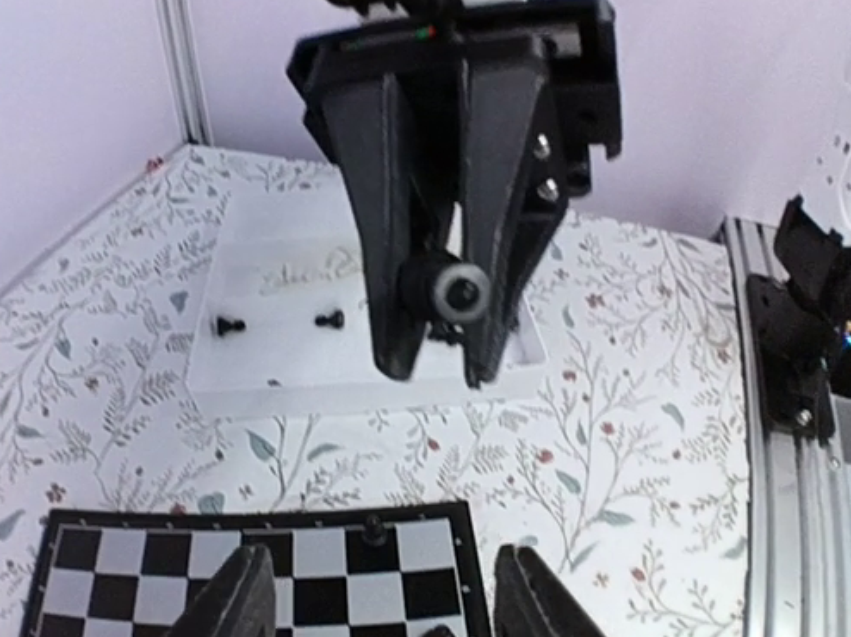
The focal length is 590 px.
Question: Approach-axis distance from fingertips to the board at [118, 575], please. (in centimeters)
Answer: The board at [118, 575]: 13.3 cm.

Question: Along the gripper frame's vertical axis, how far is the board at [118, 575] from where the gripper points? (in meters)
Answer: The up/down offset of the board at [118, 575] from the tool axis, in the end effector's frame, is 0.211 m down.

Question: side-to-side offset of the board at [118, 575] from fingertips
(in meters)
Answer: 0.164 m to the left to line up with the board at [118, 575].

